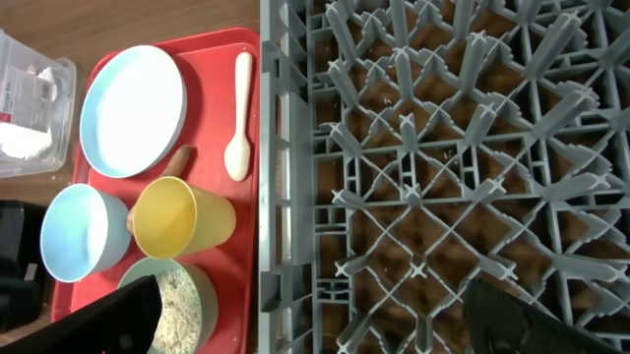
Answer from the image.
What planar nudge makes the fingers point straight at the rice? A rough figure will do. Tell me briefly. 15 cm to the left and 23 cm down, roughly.
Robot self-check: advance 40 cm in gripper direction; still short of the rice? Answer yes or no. no
